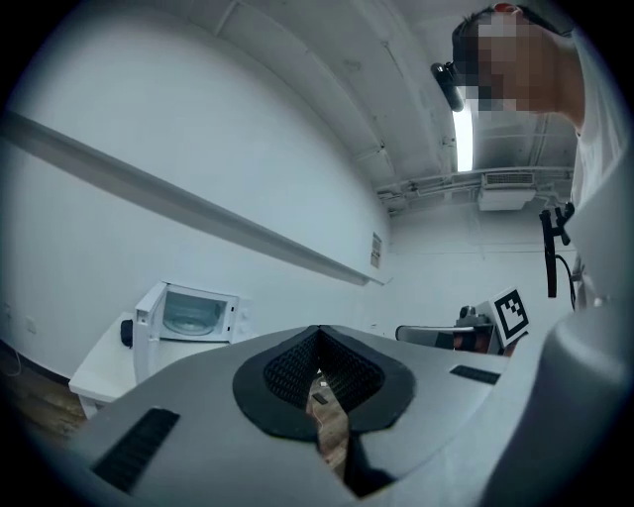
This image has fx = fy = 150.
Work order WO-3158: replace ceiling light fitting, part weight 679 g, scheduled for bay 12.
Can you tell me which is farther away, the microwave at pixel column 193, row 317 or the spot at column 265, row 305?
The spot at column 265, row 305.

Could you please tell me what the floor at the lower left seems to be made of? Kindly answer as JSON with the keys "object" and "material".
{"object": "floor", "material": "wood or wood-look planks"}

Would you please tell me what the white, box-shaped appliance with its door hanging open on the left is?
It is a microwave oven.

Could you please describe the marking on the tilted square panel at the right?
A black-and-white blocky fiducial marker

I want to know how far the spot at column 371, row 275 is from the camera. Measure in m. A rough figure will do.
~2.3 m.

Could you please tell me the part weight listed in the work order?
The part weight listed is 679 g.

